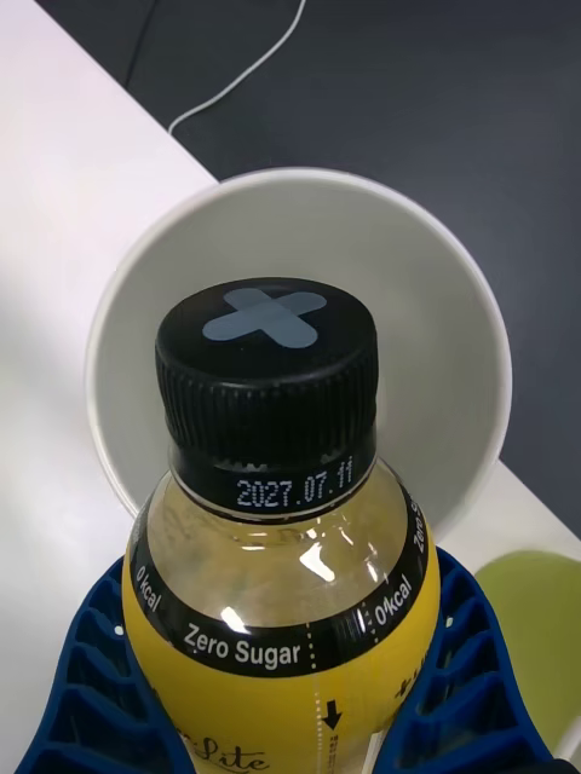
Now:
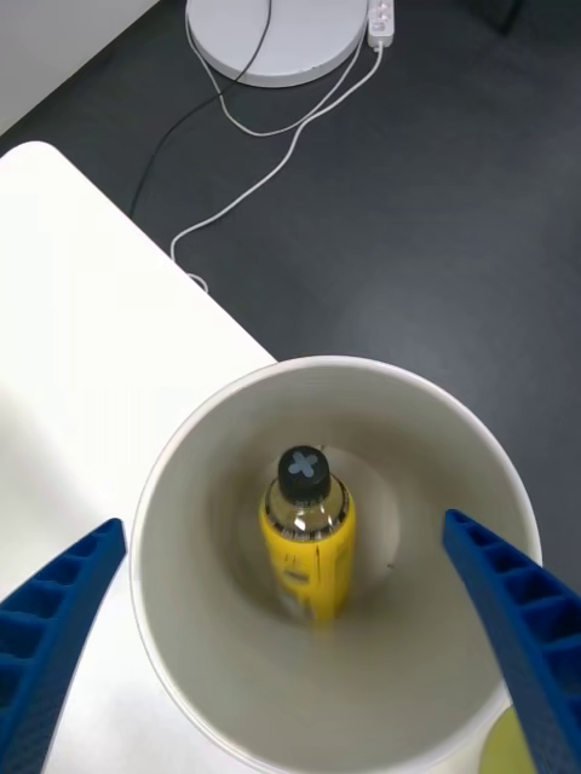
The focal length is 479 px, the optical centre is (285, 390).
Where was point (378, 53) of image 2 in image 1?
out of view
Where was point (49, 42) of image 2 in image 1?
out of view
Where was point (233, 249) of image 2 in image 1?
[234, 136]
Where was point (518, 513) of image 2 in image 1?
[492, 337]
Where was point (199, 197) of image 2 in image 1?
[197, 76]
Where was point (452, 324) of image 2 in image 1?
[467, 218]
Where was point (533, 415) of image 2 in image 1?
[546, 315]
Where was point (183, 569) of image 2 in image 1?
[152, 410]
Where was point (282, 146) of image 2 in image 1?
[288, 12]
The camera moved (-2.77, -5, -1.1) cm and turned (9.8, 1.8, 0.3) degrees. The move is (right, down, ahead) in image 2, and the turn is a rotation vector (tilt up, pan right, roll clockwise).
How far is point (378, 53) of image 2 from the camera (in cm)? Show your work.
Same point in image 1: out of view, so can't triangulate
Depth by eye: about 145.3 cm
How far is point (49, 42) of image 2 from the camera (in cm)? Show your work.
Same point in image 1: out of view, so can't triangulate
Depth by eye: about 134.5 cm
